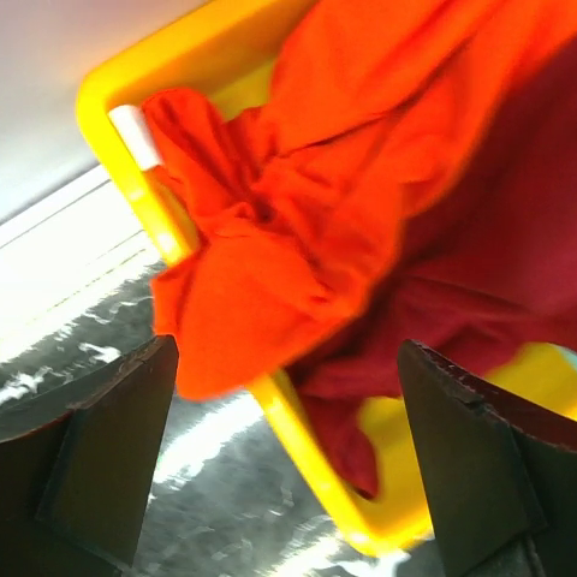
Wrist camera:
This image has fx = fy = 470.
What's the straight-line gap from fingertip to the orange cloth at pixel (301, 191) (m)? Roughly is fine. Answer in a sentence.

The gap from the gripper tips to the orange cloth is around 0.07 metres.

